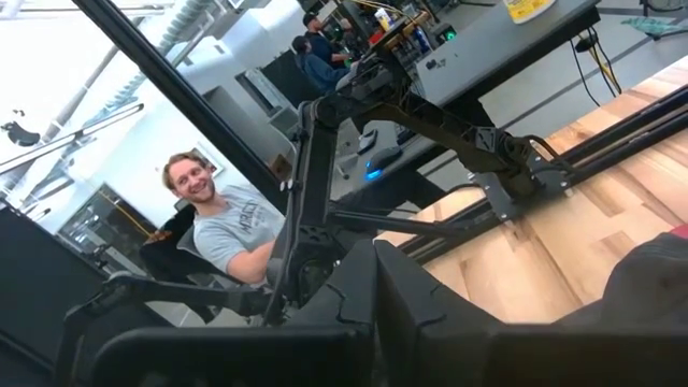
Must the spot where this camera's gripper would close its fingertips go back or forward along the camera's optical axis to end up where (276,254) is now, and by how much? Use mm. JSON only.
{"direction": "forward", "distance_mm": 289}

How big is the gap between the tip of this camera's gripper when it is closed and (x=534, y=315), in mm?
459

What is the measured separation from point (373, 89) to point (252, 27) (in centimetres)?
485.2

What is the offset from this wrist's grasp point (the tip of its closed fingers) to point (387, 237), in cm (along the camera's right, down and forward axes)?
(10.6, 8.3, 75.5)

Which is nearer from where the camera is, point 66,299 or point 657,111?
point 657,111

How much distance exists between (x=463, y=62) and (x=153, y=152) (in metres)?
4.517

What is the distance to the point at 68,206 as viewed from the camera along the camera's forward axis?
4.216 meters

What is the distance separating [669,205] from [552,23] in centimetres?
54.5

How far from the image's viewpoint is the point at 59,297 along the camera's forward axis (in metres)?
1.792

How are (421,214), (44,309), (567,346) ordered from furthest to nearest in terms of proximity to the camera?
(44,309) > (421,214) > (567,346)

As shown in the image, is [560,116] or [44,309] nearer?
[44,309]

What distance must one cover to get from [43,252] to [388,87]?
224.5 cm

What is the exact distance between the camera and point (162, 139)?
4.568m

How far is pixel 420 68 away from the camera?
4.152 feet

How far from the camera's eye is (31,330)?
64.19 inches

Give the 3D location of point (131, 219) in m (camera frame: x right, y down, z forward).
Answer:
(-2.689, 0.304, 4.455)

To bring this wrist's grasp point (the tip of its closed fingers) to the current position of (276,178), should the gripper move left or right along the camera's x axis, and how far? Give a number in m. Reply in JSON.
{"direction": "left", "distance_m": 0.128}

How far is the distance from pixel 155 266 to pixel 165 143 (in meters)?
2.972

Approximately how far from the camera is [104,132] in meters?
4.353

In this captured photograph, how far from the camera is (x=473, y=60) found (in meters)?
0.960

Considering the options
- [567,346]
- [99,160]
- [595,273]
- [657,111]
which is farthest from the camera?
[99,160]

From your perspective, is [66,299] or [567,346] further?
[66,299]

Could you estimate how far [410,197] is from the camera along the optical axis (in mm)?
1033

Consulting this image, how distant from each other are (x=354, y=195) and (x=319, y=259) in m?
0.680

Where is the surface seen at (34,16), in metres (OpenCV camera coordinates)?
(-2.384, -1.403, 2.698)

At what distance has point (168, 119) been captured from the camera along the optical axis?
460.0 centimetres

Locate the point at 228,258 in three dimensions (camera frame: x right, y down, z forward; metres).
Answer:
(-0.440, 0.245, 1.367)
